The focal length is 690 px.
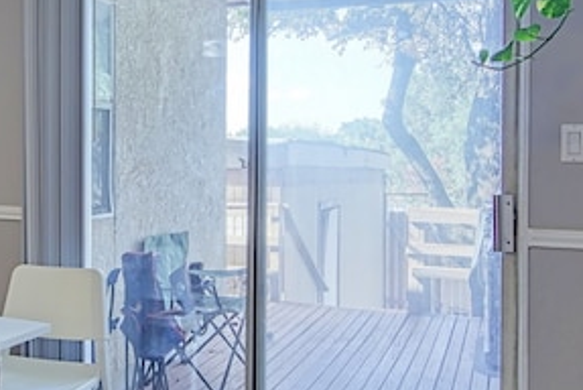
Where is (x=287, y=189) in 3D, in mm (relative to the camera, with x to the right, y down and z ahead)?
(-23, -18, 2621)

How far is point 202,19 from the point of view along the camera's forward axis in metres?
2.71

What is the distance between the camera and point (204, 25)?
271 cm

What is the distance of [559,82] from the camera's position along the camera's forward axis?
7.24 ft

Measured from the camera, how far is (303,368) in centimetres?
264

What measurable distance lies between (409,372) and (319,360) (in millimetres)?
324

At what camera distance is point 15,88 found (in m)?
2.88

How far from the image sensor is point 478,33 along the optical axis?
7.90 feet

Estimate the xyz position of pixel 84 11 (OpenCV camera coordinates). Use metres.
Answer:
(-0.83, -0.73, 2.70)

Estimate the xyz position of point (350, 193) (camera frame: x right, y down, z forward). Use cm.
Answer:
(20, 0, 256)

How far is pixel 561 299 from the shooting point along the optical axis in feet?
7.32

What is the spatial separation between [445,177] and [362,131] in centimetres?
33

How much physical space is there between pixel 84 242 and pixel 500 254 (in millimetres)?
1555

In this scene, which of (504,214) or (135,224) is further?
(135,224)

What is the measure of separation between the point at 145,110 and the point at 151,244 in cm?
55

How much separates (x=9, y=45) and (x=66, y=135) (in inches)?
21.2

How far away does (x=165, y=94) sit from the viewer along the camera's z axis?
9.12 feet

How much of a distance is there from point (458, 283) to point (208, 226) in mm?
946

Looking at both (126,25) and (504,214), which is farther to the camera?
(126,25)

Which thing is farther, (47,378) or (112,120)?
(112,120)

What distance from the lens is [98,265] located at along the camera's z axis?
2835 millimetres
